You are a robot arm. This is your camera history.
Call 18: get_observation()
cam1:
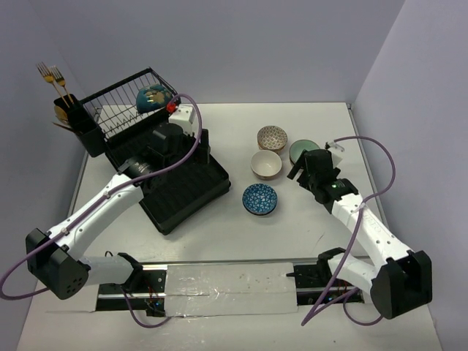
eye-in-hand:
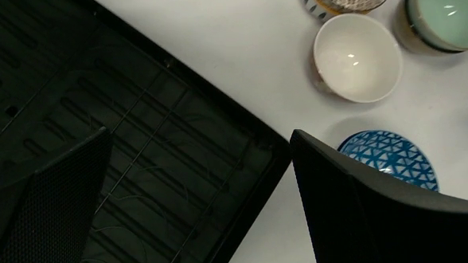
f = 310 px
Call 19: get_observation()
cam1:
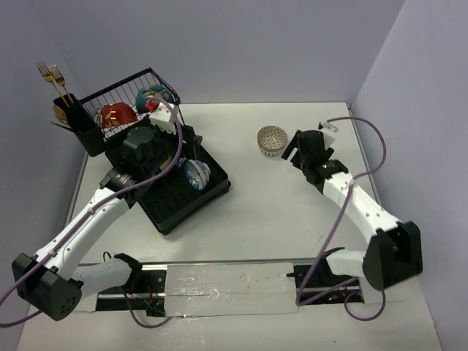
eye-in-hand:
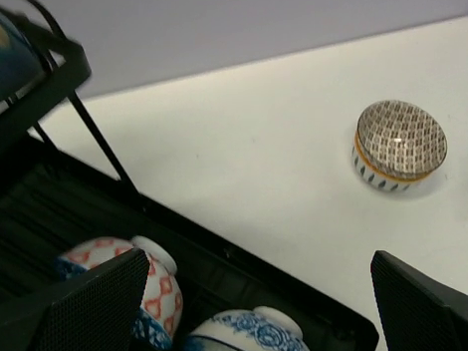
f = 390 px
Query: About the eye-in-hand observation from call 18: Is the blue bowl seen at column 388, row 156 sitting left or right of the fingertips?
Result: right
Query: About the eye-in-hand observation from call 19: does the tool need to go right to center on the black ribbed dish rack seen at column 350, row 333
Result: Yes
